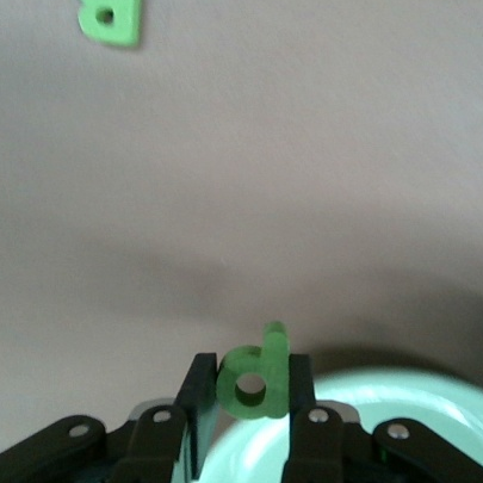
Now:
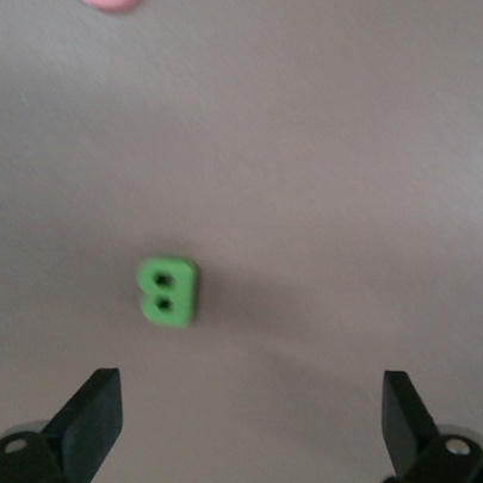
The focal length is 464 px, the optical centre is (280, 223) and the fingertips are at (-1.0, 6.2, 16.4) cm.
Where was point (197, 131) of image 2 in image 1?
out of view
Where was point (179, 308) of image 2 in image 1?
[122, 22]
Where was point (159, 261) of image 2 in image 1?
out of view
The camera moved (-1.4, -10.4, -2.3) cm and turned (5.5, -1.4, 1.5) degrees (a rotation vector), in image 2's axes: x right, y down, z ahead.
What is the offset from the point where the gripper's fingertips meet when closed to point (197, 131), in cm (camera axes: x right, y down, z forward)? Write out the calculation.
Match in image 1: out of view, so can't triangulate
Estimated depth: about 21.4 cm
Right of the camera = (x - centre x) * depth / focal length = (197 - 280) * 21.4 / 464 = -3.8 cm
Down from the camera = (y - centre y) * depth / focal length = (131 - 223) * 21.4 / 464 = -4.2 cm
Offset = (right, down, depth) - fingertips = (-3.8, -4.2, 21.4) - (-1.0, 6.2, 16.4) = (-2.8, -10.4, 5.0) cm
Between the fingers? no
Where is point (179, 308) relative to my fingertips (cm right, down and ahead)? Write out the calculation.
Match in image 1: (122, 22)
Lens distortion: small
With the camera's turn undone = (122, 22) rotated by (-5.5, 1.4, -1.5) degrees = (135, 78)
Parallax in y = 78 - 308 = -230 px
Pixels from centre = 78 - 223 = -145 px
Depth = (focal length * move down - pixels from centre * move ahead) / parallax = (464 * (-10.4) - (-145) * (-2.3)) / (-230) = (-4825.6 - 333.5) / (-230) = -5159.1 / (-230) = 22.4 cm
Right of the camera = (x - centre x) * depth / focal length = (179 - 280) * 22.4 / 464 = -4.9 cm
Down from the camera = (y - centre y) * depth / focal length = (308 - 223) * 22.4 / 464 = 4.1 cm
Offset = (right, down, depth) - fingertips = (-4.9, 4.1, 22.4) - (-1.0, 6.2, 16.4) = (-3.9, -2.1, 6.0) cm
Between the fingers? no
